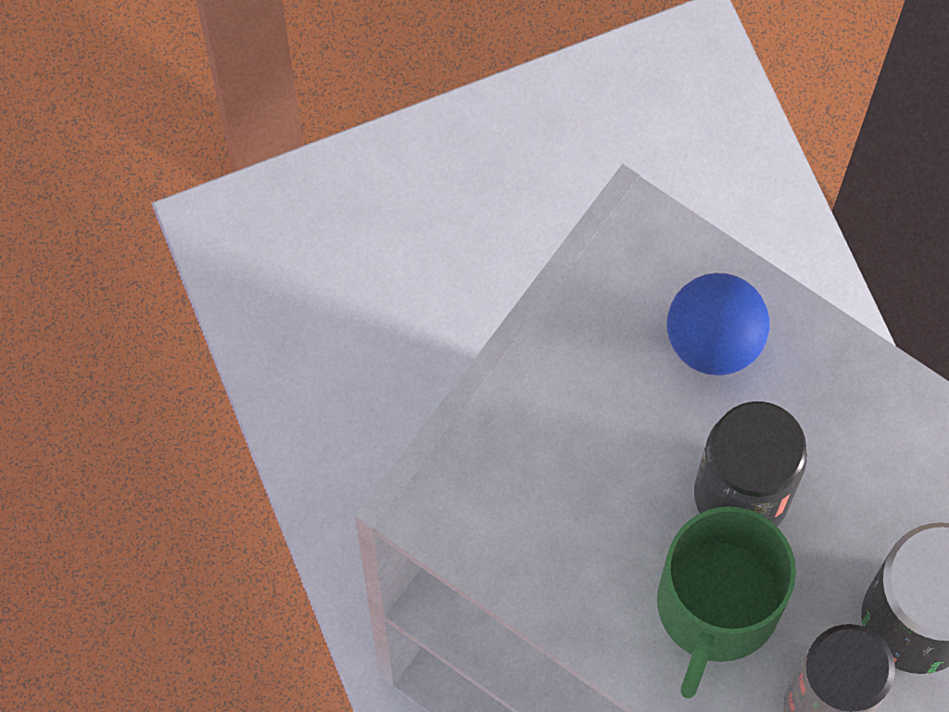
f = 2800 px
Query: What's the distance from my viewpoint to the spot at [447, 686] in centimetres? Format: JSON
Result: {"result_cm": 233}
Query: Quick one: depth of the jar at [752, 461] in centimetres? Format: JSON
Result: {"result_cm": 172}
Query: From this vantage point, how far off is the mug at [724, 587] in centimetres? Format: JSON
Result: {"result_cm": 181}
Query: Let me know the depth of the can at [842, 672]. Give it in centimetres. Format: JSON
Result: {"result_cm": 166}
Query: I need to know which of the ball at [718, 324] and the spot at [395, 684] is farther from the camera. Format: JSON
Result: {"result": "spot at [395, 684]"}
